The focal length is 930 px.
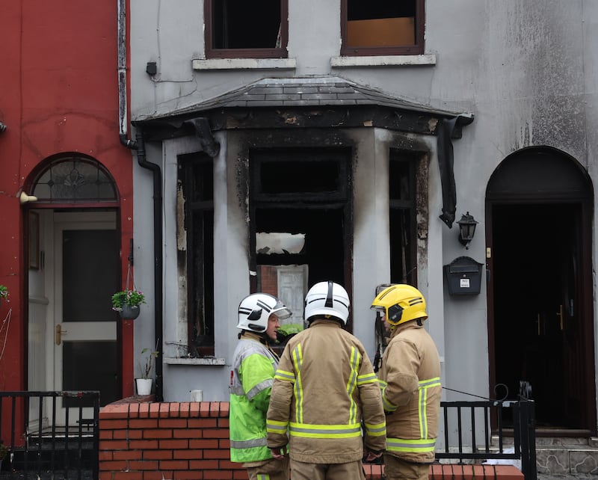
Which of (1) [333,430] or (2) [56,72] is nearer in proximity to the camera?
(1) [333,430]

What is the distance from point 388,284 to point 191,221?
217 cm

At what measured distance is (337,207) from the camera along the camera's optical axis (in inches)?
368

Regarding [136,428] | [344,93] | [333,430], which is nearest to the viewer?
[333,430]

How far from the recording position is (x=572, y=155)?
31.4ft

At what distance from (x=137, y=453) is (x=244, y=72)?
178 inches

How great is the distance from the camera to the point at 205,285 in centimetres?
977

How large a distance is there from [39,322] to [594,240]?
20.3ft

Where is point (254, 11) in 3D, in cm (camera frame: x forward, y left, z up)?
(1007, 48, 248)

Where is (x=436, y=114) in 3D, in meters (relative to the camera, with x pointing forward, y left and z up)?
(9.45, -1.40, 1.28)

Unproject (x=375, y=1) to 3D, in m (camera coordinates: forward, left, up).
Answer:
(10.00, -0.83, 2.57)

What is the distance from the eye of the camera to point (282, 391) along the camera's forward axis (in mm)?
5320

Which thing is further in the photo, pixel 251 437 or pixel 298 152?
pixel 298 152

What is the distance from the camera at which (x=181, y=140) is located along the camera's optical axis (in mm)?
9656

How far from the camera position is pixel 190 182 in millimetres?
9805

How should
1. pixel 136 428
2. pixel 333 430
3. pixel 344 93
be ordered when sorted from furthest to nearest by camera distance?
pixel 344 93, pixel 136 428, pixel 333 430

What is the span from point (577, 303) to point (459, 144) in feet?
6.91

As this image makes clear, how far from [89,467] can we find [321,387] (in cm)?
319

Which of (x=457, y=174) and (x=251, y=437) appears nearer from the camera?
(x=251, y=437)

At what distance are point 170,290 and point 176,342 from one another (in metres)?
0.55

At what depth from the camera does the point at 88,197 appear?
1007 centimetres

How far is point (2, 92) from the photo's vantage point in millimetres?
9938

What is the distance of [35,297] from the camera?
10445 mm
